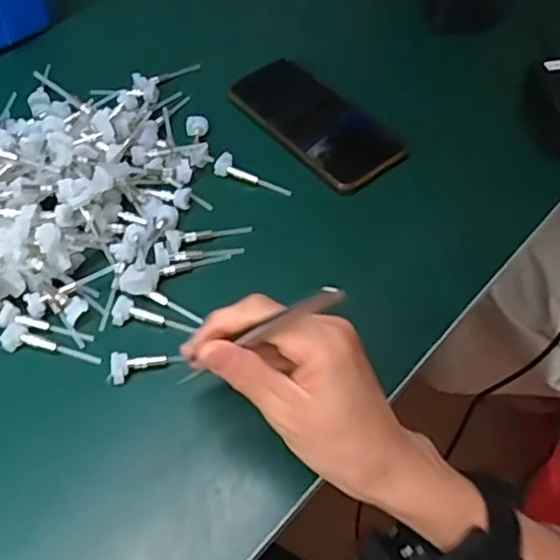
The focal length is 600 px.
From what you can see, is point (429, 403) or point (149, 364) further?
point (429, 403)

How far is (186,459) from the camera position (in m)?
0.374

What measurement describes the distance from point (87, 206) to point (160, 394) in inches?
5.85

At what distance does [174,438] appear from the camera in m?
0.380

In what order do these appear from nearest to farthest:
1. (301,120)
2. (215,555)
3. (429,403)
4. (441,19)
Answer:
(215,555) → (301,120) → (441,19) → (429,403)

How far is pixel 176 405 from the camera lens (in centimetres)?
38.9

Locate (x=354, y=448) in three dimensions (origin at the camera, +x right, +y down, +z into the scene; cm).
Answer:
(3.6, 8.3, 31.1)

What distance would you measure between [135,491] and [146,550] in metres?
0.032

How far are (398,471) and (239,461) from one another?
10.1 cm

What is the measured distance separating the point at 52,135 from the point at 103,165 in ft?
0.147

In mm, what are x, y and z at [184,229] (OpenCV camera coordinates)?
(-76, -41, 473)

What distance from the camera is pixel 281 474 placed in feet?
1.206

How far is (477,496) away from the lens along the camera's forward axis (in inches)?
13.01

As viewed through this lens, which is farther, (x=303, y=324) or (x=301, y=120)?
(x=301, y=120)

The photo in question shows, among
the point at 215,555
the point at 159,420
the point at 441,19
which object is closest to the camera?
the point at 215,555

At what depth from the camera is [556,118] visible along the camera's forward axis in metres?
0.481

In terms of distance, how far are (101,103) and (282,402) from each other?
30.1 centimetres

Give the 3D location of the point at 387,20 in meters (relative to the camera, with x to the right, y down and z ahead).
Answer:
(0.120, -0.290, 0.653)

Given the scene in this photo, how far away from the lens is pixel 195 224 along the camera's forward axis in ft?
1.555

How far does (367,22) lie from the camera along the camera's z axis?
658mm

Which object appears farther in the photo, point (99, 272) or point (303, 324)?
point (99, 272)

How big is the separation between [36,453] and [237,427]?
126 mm

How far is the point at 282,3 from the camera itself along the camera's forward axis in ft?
2.318
